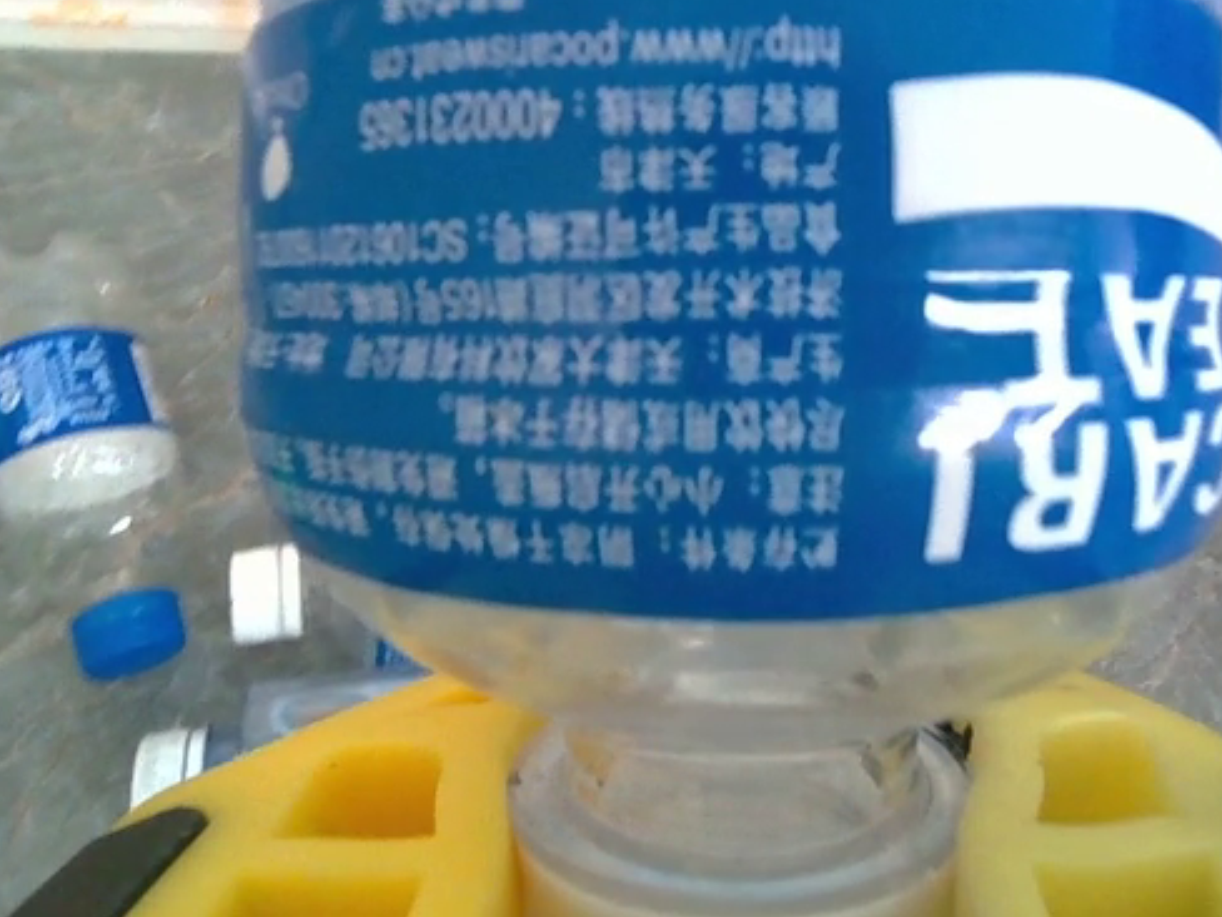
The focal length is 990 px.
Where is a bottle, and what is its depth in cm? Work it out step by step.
Pixel: (78, 439)
Endpoints: (33, 255), (128, 673)
Size in the image = √((128 - 33)² + (673 - 255)²) = 429 px
True size ≈ 15.0 cm
Distance = focal length · true size / size in the image = 990 · 15.0 / 429 = 34.6 cm
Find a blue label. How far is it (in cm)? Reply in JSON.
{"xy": [749, 176], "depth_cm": 5.5}
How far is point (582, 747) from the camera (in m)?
0.067
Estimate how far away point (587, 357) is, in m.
0.057
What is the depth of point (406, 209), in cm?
6.0
